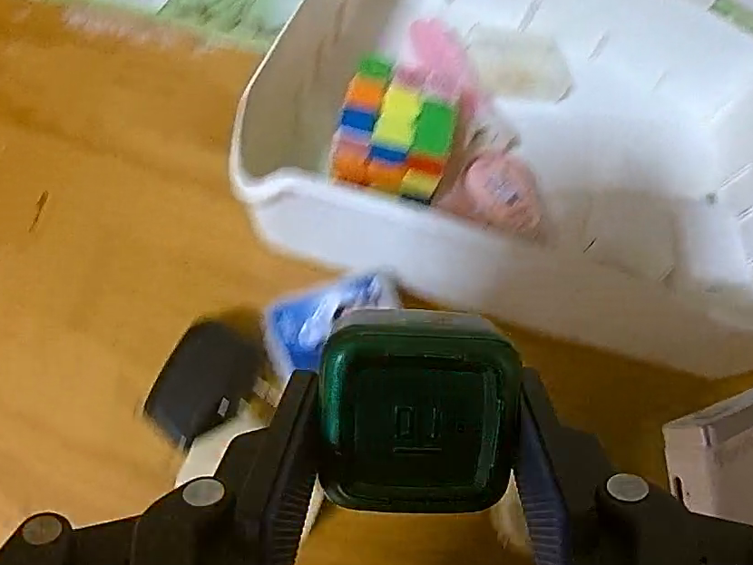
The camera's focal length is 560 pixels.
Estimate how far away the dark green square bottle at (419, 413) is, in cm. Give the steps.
True size ≈ 3.6 cm
Opposite edges: (317, 407), (517, 420)
Apparent size = sqrt((517 - 317)^2 + (420 - 407)^2) = 200 px
Depth = focal length * true size / apparent size = 560 * 3.6 / 200 = 10.1 cm
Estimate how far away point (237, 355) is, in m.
0.23
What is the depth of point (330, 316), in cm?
23.4
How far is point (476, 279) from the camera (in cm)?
24.6
